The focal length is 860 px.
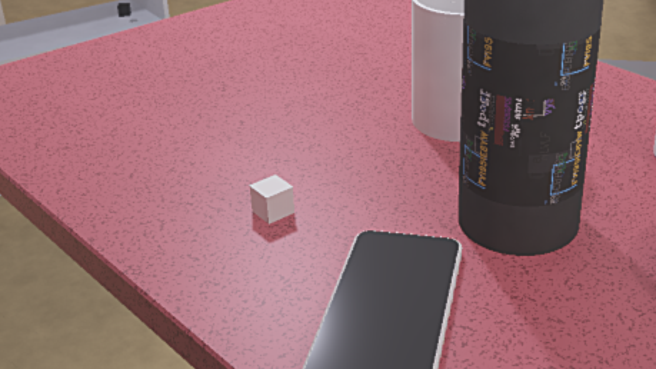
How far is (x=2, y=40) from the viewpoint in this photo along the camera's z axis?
2122 mm

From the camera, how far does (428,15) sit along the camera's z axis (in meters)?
0.674

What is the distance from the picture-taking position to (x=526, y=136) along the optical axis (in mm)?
531

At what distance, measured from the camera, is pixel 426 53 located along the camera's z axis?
0.692m

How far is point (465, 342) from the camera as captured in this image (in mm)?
512

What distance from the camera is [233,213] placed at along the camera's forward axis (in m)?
0.644

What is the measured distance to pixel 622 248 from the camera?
580mm

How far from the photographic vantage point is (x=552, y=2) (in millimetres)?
484

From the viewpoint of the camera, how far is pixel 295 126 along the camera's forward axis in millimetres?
756
